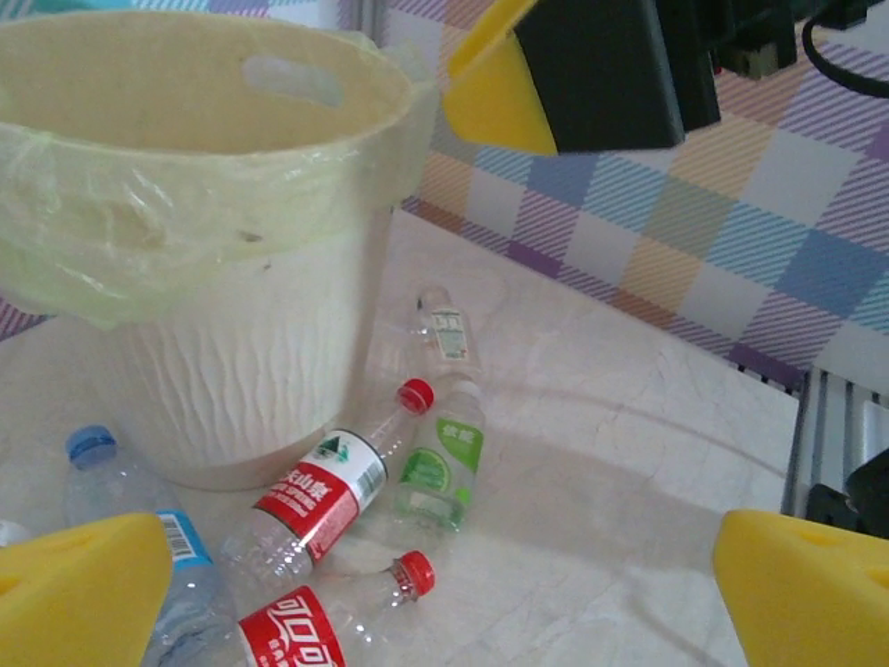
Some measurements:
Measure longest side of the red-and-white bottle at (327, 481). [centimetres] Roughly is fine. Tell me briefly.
Tip to tip, the red-and-white bottle at (327, 481) measures about 23cm.
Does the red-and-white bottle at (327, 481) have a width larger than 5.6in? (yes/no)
no
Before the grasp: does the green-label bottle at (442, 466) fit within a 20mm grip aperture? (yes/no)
no
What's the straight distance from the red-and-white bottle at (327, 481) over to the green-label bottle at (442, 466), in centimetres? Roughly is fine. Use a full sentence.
The distance from the red-and-white bottle at (327, 481) to the green-label bottle at (442, 466) is 9cm.
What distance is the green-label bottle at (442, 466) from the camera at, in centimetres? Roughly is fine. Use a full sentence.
Seen from the camera, the green-label bottle at (442, 466) lies at a depth of 43cm.
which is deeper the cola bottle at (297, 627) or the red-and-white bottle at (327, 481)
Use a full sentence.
Ranking the cola bottle at (297, 627) and the red-and-white bottle at (327, 481) by depth, the farther comes out as the red-and-white bottle.
